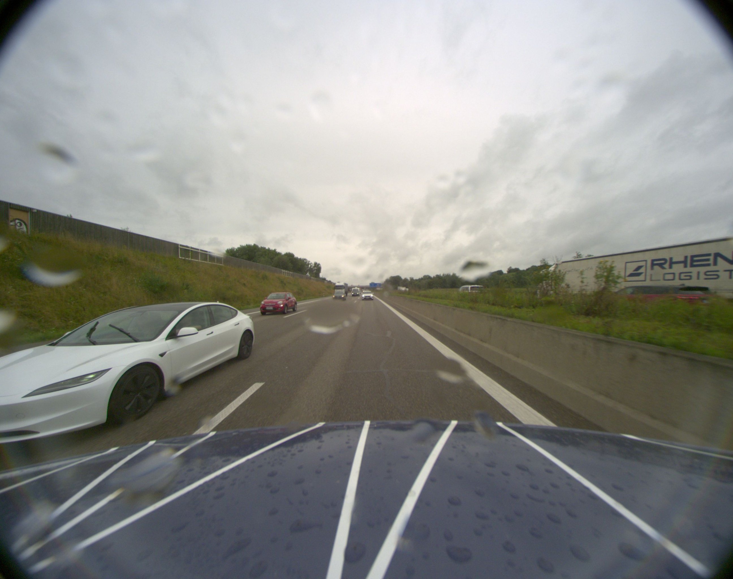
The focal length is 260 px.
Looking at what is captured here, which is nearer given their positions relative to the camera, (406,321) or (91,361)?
(91,361)

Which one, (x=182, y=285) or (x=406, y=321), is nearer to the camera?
(x=406, y=321)

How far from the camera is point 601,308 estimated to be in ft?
15.5

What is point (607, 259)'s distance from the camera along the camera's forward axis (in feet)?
59.2

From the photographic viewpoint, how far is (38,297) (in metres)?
13.8

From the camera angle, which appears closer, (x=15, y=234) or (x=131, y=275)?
(x=15, y=234)

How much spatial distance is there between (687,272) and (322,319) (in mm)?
19692

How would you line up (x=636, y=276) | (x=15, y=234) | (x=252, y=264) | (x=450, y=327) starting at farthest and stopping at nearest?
1. (x=252, y=264)
2. (x=15, y=234)
3. (x=636, y=276)
4. (x=450, y=327)

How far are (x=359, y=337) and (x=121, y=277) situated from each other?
21.7m

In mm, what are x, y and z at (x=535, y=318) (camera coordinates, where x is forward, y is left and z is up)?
(5758, -3738, -590)

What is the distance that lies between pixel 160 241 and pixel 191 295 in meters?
11.9

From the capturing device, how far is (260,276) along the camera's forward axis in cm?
5283

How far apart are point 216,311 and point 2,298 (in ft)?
52.8

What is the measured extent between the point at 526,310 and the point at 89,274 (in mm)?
27043

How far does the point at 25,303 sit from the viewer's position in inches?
518

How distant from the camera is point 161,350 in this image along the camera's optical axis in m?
3.84

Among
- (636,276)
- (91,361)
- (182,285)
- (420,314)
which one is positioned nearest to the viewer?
(91,361)

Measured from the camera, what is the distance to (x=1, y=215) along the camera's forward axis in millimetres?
17661

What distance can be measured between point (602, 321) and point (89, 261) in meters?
30.4

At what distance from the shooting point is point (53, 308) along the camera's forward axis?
13560 millimetres

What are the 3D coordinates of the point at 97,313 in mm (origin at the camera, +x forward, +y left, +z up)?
(15150, 15930, -1260)

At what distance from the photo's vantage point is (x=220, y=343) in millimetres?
5081

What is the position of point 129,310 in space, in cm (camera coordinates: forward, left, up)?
(1740, 1613, -124)
